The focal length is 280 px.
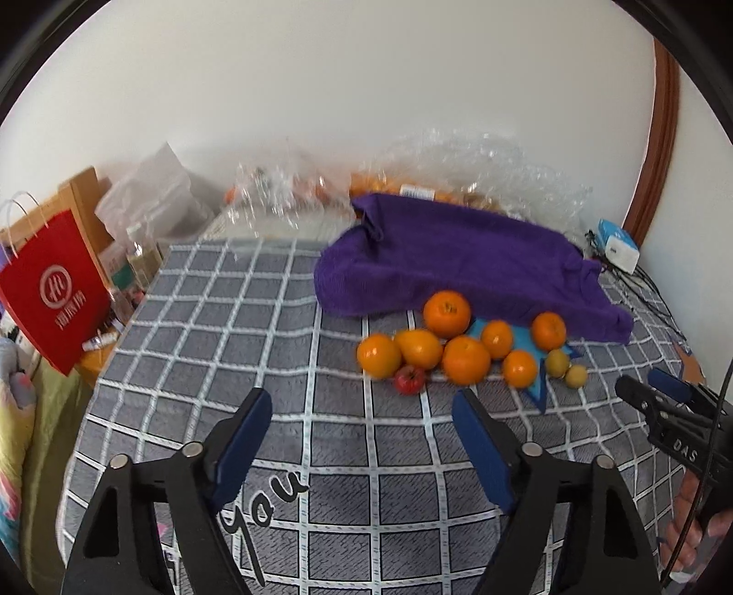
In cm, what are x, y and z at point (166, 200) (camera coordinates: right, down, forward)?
(-35.3, -21.1, 38.6)

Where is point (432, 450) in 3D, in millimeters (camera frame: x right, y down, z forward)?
(48, 90, 172)

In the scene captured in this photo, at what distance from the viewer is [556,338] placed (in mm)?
224

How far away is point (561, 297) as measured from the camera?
0.957 feet

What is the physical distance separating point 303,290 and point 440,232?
222mm

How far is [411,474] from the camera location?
156mm

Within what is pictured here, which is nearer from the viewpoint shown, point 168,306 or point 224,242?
point 168,306

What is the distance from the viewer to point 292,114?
1.377 feet

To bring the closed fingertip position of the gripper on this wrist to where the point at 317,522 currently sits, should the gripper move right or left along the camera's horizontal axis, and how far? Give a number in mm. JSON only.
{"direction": "left", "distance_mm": 26}

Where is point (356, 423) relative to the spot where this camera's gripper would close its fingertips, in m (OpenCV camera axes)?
(-0.004, 0.038, 0.053)

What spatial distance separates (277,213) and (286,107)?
268 millimetres

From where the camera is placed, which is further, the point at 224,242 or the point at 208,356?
the point at 224,242

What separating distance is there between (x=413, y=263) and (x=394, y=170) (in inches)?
8.85

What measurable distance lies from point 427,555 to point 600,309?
33.3cm

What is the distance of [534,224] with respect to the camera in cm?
37.8

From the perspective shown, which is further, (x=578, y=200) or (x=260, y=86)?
(x=578, y=200)

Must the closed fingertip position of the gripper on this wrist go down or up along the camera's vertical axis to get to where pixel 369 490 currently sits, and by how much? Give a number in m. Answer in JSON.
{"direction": "down", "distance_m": 0.070}

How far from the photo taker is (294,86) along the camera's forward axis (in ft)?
1.248

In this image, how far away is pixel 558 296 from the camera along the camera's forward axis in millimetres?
293

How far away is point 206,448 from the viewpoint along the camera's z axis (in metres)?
0.067

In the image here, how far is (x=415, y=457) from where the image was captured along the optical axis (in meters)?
0.167

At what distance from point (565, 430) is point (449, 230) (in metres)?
0.310

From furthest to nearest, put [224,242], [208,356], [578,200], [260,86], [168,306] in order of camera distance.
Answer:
[578,200]
[260,86]
[224,242]
[168,306]
[208,356]

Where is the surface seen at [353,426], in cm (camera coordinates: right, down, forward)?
(-0.6, 7.4, 18.2)

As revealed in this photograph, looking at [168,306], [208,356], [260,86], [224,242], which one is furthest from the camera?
[260,86]

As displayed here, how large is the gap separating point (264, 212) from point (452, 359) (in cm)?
29.5

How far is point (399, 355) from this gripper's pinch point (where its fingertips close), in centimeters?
8.1
